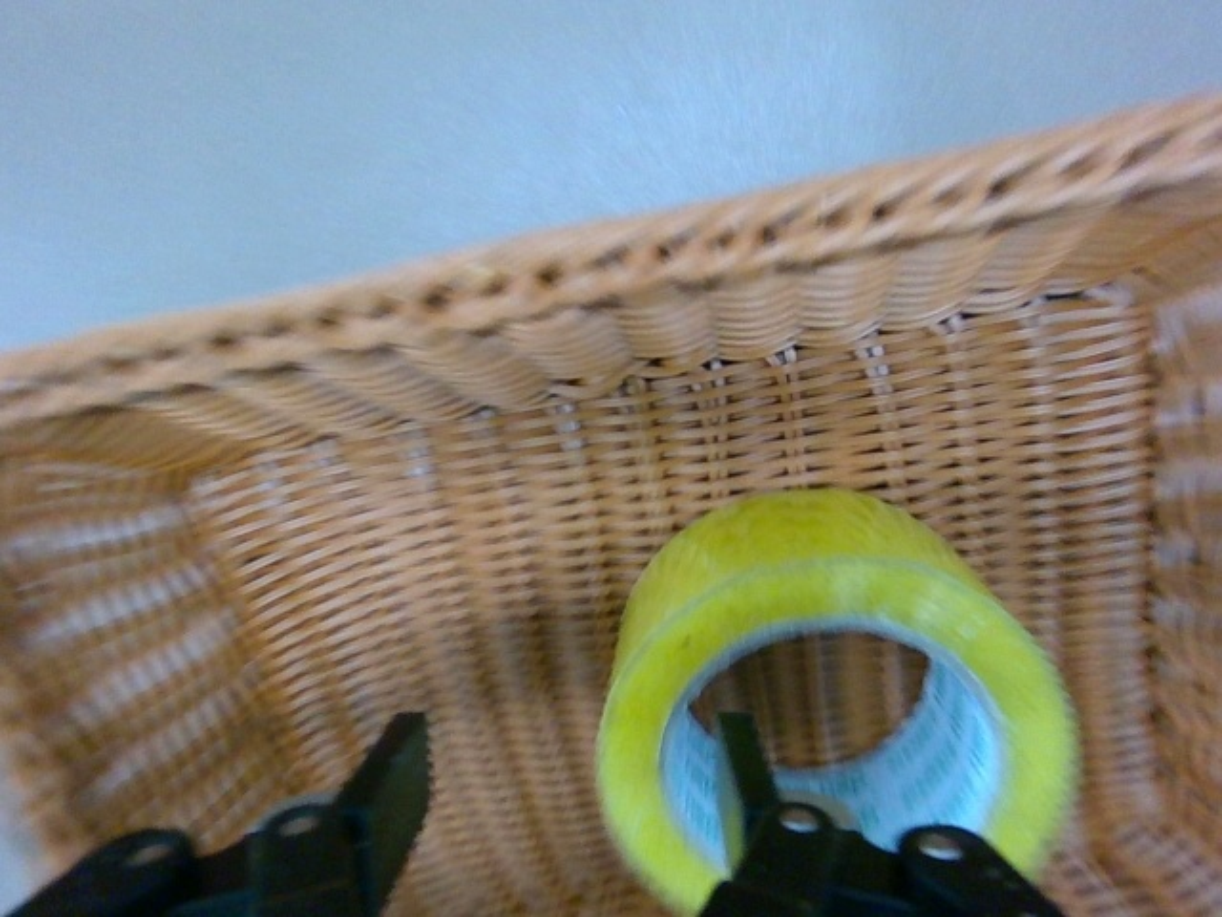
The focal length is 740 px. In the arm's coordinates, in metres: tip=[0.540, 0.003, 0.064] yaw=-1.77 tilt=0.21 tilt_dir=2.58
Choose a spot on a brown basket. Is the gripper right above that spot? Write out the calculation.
Brown basket: pixel (298, 516)
Spot straight below the gripper: (598, 613)
Gap right in the picture ≈ -0.090 m
Gap up in the picture ≈ 0.031 m
Picture right, in the arm's axes = (cos(yaw), sin(yaw)) = (cos(-1.77), sin(-1.77)) = (-0.198, -0.980)
Picture up, in the arm's axes = (-sin(yaw), cos(yaw)) = (0.980, -0.198)
Move = gap right × picture right + gap up × picture up = -0.090 × (-0.198, -0.980) + 0.031 × (0.980, -0.198) = (0.048, 0.082) m
New position = tip + move = (0.540, 0.003) + (0.048, 0.082) = (0.588, 0.085) m
Distance to move = √(0.048² + 0.082²) = 0.095 m
Lined up (within 0.02 m)? 0.095 ≥ 0.02, so no
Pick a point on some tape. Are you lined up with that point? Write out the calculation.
Tape: pixel (787, 564)
Spot straight below the gripper: (598, 613)
Gap right in the picture ≈ 0.047 m
Gap up in the picture ≈ 0.038 m
Picture right, in the arm's axes = (cos(yaw), sin(yaw)) = (cos(-1.77), sin(-1.77)) = (-0.198, -0.980)
Picture up, in the arm's axes = (-sin(yaw), cos(yaw)) = (0.980, -0.198)
Move = gap right × picture right + gap up × picture up = 0.047 × (-0.198, -0.980) + 0.038 × (0.980, -0.198) = (0.028, -0.054) m
New position = tip + move = (0.540, 0.003) + (0.028, -0.054) = (0.568, -0.051) m
Distance to move = √(0.028² + (-0.054)²) = 0.061 m
Lined up (within 0.02 m)? 0.061 ≥ 0.02, so no
